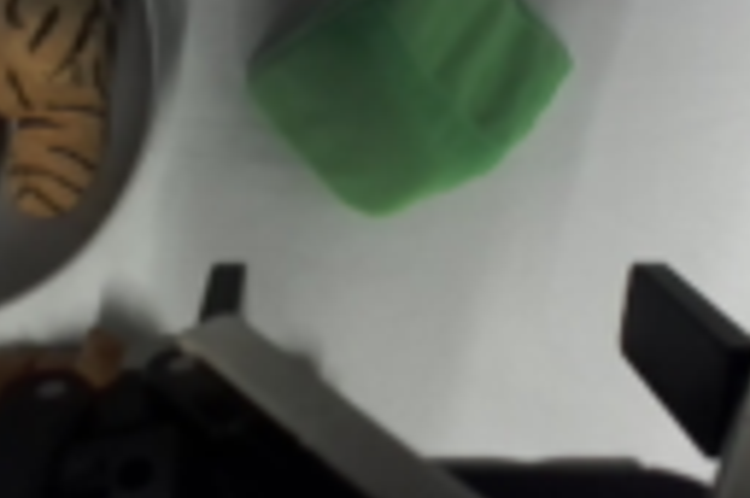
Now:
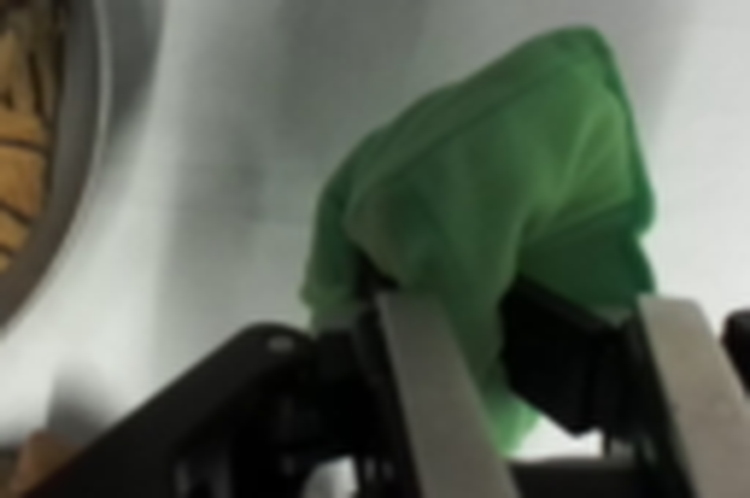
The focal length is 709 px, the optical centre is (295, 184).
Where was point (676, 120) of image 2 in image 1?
[587, 87]
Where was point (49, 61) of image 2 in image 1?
[107, 49]
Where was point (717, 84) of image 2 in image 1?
[619, 59]
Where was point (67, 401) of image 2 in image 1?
[113, 306]
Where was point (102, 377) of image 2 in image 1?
[139, 288]
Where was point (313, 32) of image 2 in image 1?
[304, 21]
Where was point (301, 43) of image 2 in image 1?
[295, 30]
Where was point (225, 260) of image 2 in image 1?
[237, 198]
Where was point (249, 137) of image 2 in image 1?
[254, 103]
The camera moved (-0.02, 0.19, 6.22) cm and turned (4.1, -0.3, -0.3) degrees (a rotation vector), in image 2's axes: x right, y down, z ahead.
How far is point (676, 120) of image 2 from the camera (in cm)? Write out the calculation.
In image 1: (587, 87)
Lens distortion: small
With the camera's turn undone = (587, 87) rotated by (-4.1, 0.3, 0.3) degrees = (590, 140)
Shift in x = 590 - 676 = -86 px
Pixels from centre = 590 - 295 = 295 px
Depth = (focal length * move right - pixels from centre * move ahead) / shift = (709 * (-0.02) - 295 * 6.22) / (-86) = (-14.18 - 1834.9) / (-86) = -1849.08 / (-86) = 21.5 cm
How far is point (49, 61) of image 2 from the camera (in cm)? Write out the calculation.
In image 1: (107, 49)
Lens distortion: small
With the camera's turn undone = (107, 49) rotated by (-4.1, 0.3, 0.3) degrees = (114, 100)
Shift in x = 114 - 49 = 65 px
Pixels from centre = 114 - 295 = -181 px
Depth = (focal length * move right - pixels from centre * move ahead) / shift = (709 * (-0.02) - (-181) * 6.22) / 65 = (-14.18 - (-1125.82)) / 65 = 1111.64 / 65 = 17.1 cm
